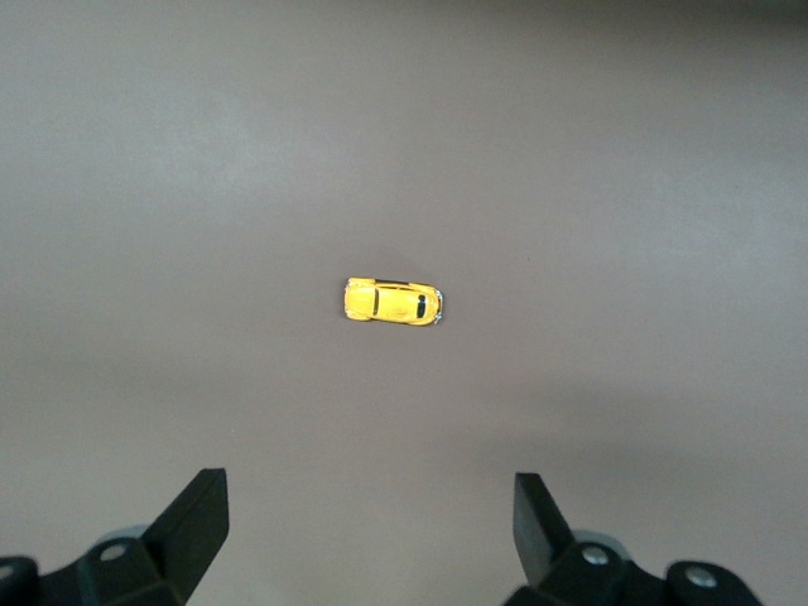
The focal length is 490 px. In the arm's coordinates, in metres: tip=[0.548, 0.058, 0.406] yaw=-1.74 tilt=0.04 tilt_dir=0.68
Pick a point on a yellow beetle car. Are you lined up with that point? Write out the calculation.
Yellow beetle car: at (413, 303)
Spot straight below the gripper: (403, 323)
Gap right in the image ≈ 0.011 m
Gap up in the image ≈ 0.026 m
Image right, in the arm's axes = (cos(yaw), sin(yaw)) = (cos(-1.74), sin(-1.74)) = (-0.168, -0.986)
Image up, in the arm's axes = (-sin(yaw), cos(yaw)) = (0.986, -0.168)
Move = gap right * image right + gap up * image up = 0.011 * (-0.168, -0.986) + 0.026 * (0.986, -0.168) = (0.024, -0.015) m
Goal = tip + move = (0.548, 0.058) + (0.024, -0.015) = (0.572, 0.043) m
Length of the move = sqrt(0.024^2 + (-0.015)^2) = 0.028 m
Lined up (within 0.02 m)? 0.028 >= 0.02, so no
